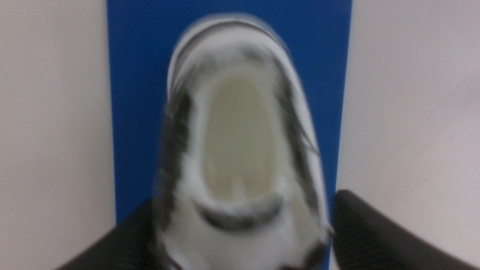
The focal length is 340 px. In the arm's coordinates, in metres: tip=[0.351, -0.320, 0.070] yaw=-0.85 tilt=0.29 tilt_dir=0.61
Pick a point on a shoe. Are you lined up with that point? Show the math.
Shoe: pixel (241, 212)
Going straight down, the gripper lands at: (254, 218)
Error right in the image ≈ -0.006 m
Error up in the image ≈ 0.010 m
Image right, in the arm's axes = (cos(yaw), sin(yaw)) = (cos(-0.85), sin(-0.85)) = (0.660, -0.751)
Image up, in the arm's axes = (-sin(yaw), cos(yaw)) = (0.751, 0.660)
Move = error right × image right + error up × image up = -0.006 × (0.660, -0.751) + 0.010 × (0.751, 0.660) = (0.004, 0.011) m
Target = tip + move = (0.351, -0.320) + (0.004, 0.011) = (0.355, -0.309) m
Distance to move = √(0.004² + 0.011²) = 0.012 m
Lined up (within 0.02 m)? 0.012 < 0.02, so yes
